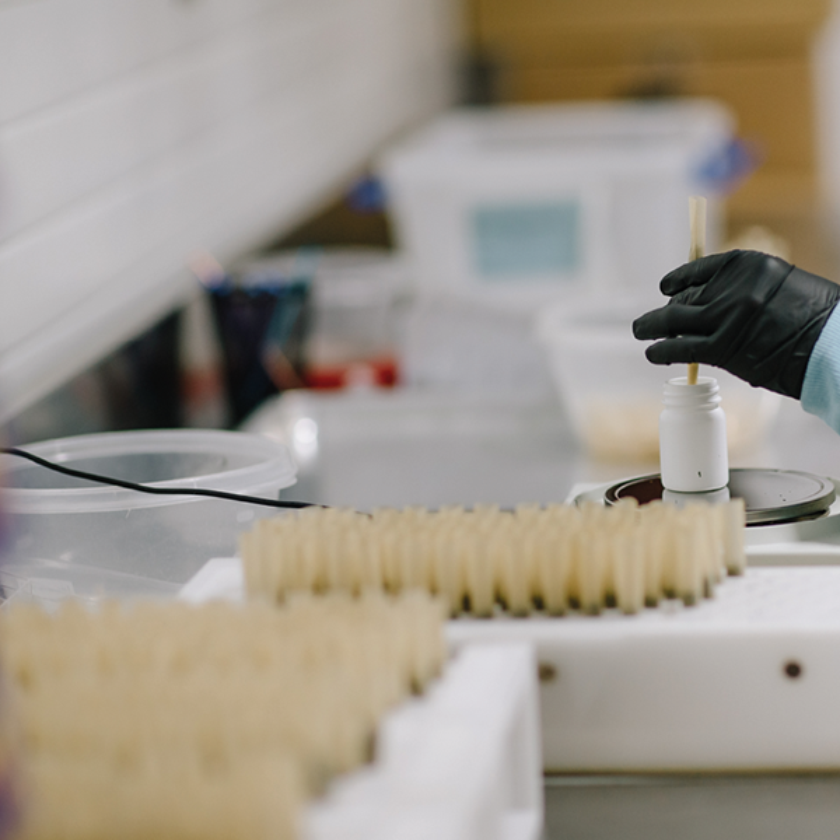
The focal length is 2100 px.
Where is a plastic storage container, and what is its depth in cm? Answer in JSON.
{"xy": [556, 195], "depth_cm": 231.6}
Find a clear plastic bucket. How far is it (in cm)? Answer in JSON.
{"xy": [132, 520], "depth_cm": 122.3}
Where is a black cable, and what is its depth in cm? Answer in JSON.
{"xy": [151, 490], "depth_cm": 121.4}
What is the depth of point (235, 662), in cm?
94.0
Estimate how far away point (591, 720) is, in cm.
104.6
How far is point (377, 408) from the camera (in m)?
1.949
